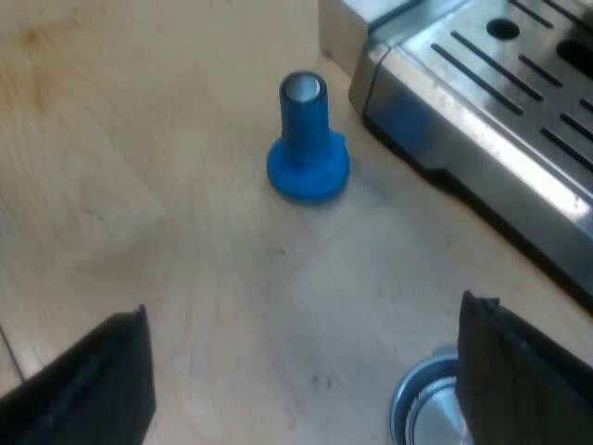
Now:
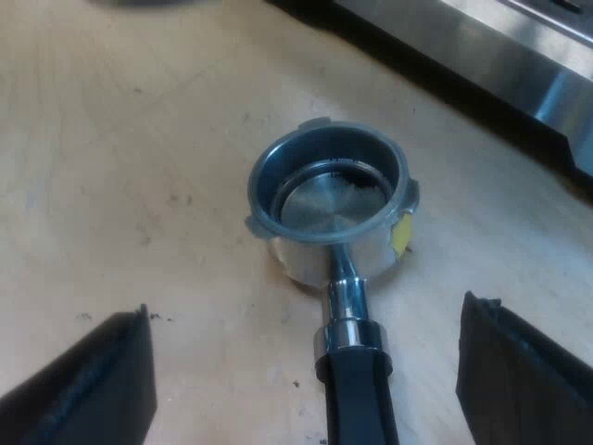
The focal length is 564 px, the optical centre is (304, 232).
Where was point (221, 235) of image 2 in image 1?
[358, 426]
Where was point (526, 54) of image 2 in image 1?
out of view
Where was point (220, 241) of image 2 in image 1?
[357, 432]
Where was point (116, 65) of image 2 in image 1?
[263, 222]
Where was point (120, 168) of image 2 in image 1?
[269, 339]
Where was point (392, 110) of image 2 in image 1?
[519, 300]
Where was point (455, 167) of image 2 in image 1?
hidden
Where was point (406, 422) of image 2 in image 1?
out of view
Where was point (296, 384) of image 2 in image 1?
out of view
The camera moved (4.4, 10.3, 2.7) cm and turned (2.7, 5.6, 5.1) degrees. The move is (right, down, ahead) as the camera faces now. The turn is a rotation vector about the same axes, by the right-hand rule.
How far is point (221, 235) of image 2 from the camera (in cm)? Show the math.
Same point in image 1: (358, 426)
Lens distortion: small
Corrected for the turn = (358, 426) rotated by (-2.7, -5.6, -5.1) degrees = (322, 452)
Shift in y = 452 - 235 = 217 px
Pixels from centre = 452 - 232 = 220 px
Depth = (focal length * move down - pixels from centre * move ahead) / shift = (564 * 10.3 - 220 * 2.7) / 217 = (5809.2 - 594) / 217 = 5215.2 / 217 = 24.0 cm
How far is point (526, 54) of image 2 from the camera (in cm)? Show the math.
Same point in image 1: out of view, so can't triangulate
Depth by eye ~ 23.3 cm
